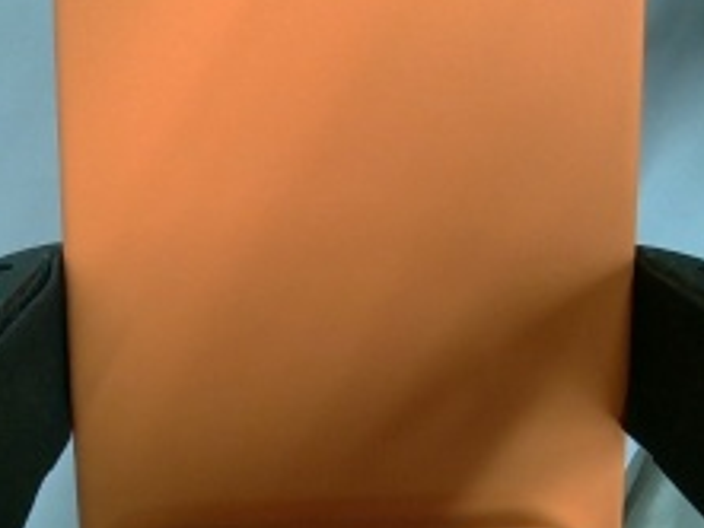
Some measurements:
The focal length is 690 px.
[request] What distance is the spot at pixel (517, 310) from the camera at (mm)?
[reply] 86
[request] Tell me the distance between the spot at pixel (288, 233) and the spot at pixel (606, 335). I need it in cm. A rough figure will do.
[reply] 4
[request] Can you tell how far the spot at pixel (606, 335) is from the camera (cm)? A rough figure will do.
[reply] 9
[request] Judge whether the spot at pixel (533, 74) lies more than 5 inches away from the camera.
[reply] no
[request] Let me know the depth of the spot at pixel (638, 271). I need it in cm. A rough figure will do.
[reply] 9
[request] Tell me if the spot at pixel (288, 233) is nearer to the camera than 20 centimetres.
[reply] yes
